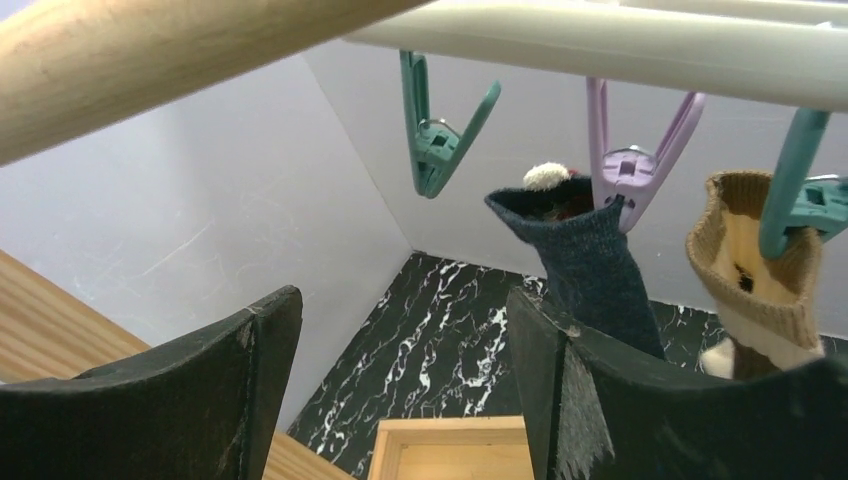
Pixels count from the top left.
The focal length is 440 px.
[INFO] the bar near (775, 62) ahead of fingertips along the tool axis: 1.2 cm
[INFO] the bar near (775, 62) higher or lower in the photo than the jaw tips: Higher
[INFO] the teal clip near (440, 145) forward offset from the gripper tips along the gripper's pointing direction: 5.5 cm
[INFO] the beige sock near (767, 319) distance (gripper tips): 11.7 cm
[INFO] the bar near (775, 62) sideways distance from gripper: 8.9 cm right
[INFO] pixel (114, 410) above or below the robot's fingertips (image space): Below
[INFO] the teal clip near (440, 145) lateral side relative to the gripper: Right
